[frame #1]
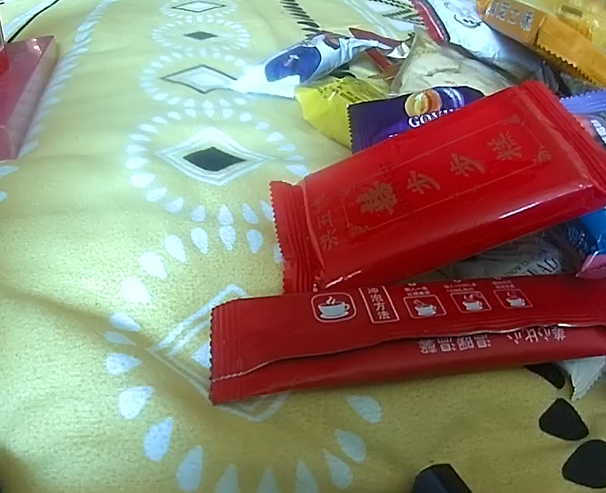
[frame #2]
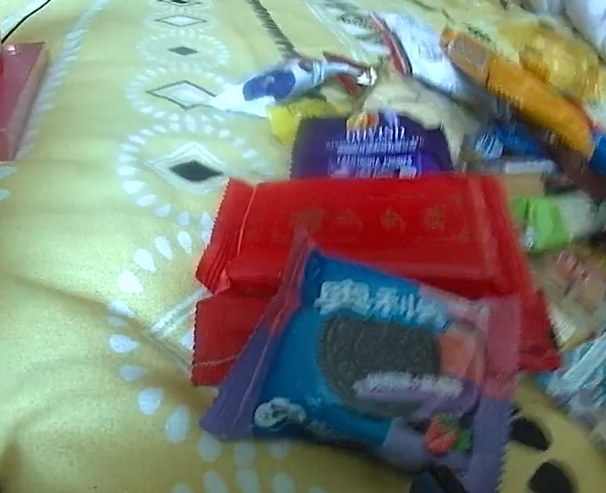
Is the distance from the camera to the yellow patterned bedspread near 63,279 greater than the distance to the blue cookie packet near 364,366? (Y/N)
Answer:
Y
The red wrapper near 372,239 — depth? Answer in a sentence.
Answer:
The camera is 0.164 m from the red wrapper near 372,239.
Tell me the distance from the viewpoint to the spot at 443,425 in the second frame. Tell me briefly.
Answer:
0.119 m, roughly.
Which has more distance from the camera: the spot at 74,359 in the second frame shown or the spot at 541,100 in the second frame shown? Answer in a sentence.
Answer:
The farther one is the spot at 541,100 in the second frame shown.
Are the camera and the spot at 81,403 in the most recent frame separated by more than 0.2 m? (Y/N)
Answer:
N
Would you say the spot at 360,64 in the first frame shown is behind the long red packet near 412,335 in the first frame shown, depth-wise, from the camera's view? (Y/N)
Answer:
Y
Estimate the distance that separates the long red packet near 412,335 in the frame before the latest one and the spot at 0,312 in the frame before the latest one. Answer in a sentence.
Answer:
It's about 0.120 m.
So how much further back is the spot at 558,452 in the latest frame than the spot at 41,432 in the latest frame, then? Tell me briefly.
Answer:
0.027 m farther.
